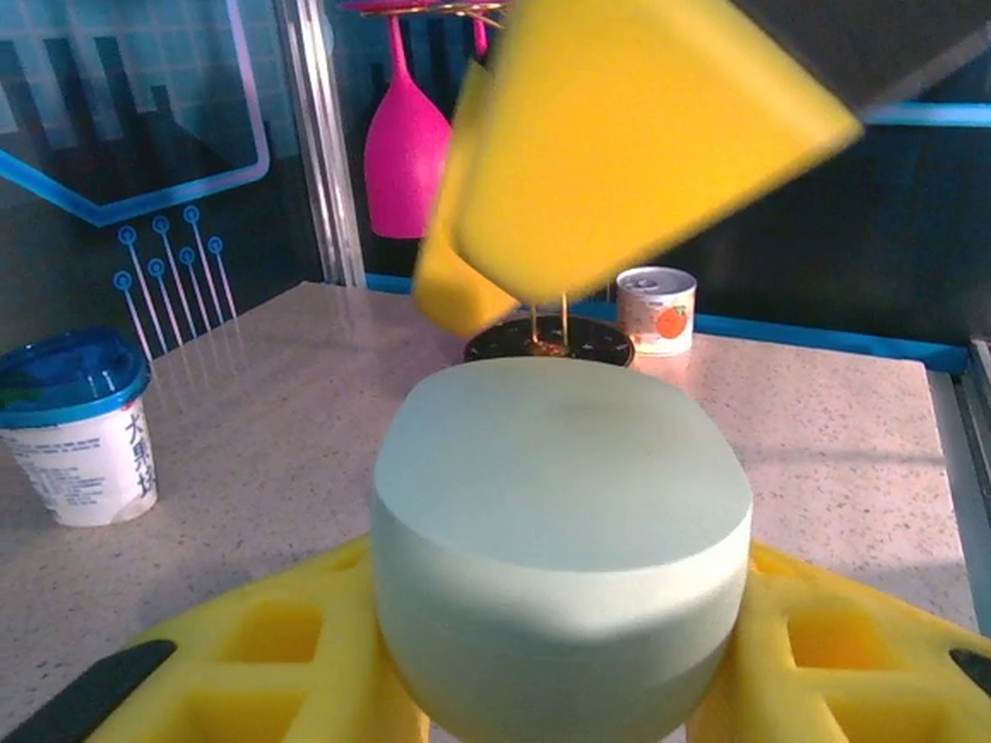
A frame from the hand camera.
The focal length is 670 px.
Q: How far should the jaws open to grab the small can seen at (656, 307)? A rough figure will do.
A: Measured across, the small can seen at (656, 307) comes to 3 inches.
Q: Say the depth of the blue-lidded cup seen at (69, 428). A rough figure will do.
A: The depth of the blue-lidded cup seen at (69, 428) is 15 inches.
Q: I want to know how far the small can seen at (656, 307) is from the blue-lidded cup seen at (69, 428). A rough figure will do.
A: Measured in 3D, the distance from the small can seen at (656, 307) to the blue-lidded cup seen at (69, 428) is 17 inches.
